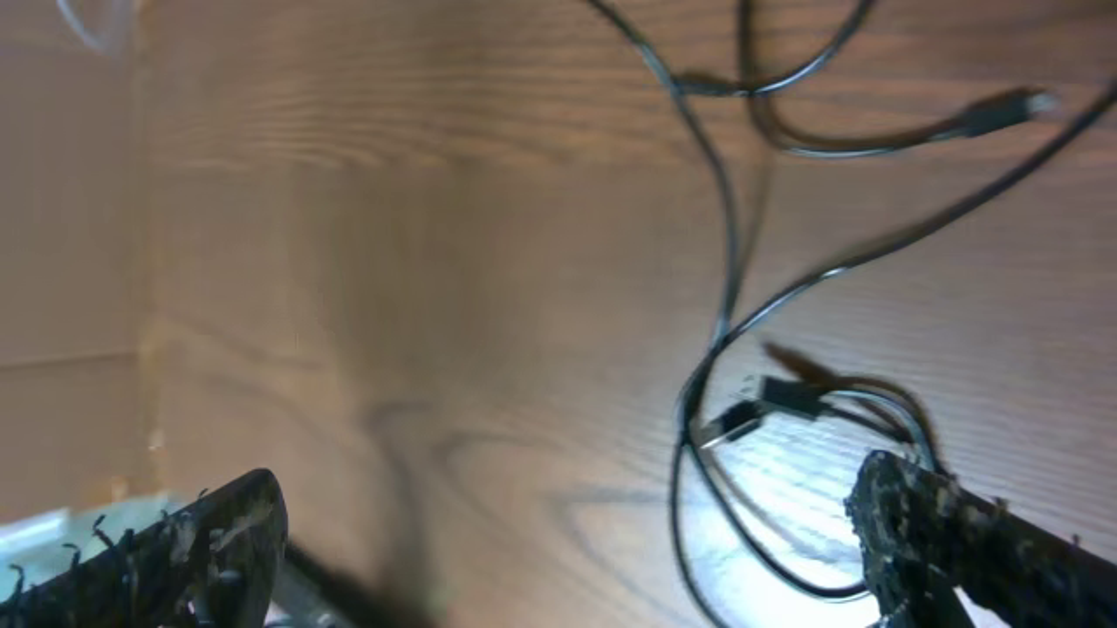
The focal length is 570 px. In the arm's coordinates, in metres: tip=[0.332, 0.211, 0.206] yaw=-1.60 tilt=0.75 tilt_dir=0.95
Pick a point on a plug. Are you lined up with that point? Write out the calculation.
Plug: at (1006, 110)
Spot straight below the gripper: (832, 375)
Error right in the image ~ 0.061 m
Error up in the image ~ 0.109 m
Image right, in the arm's axes = (cos(yaw), sin(yaw)) = (cos(-1.60), sin(-1.60)) = (-0.029, -1.000)
Image up, in the arm's axes = (-sin(yaw), cos(yaw)) = (1.000, -0.029)
Move = error right * image right + error up * image up = 0.061 * (-0.029, -1.000) + 0.109 * (1.000, -0.029) = (0.107, -0.064) m
Goal = tip + move = (0.332, 0.211) + (0.107, -0.064) = (0.439, 0.147) m
Length of the move = sqrt(0.107**2 + (-0.064)**2) = 0.125 m
Lined up (within 0.02 m)? 0.125 >= 0.02, so no
